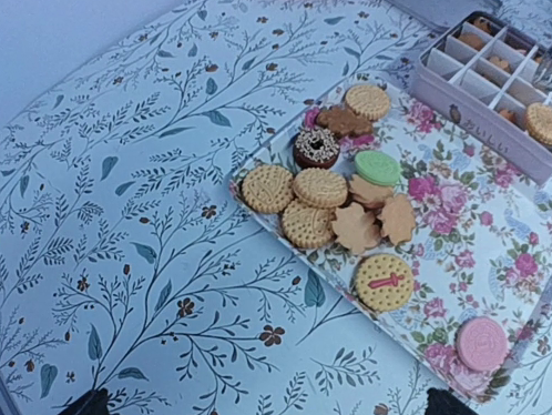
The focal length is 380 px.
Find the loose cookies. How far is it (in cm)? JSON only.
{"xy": [319, 185], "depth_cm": 31.7}
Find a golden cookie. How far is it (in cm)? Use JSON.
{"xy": [544, 125], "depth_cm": 28.2}
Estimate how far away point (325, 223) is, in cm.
30.8
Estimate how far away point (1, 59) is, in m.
0.379
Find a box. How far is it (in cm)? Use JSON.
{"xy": [481, 130], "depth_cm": 32.7}
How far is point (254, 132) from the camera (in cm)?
38.1
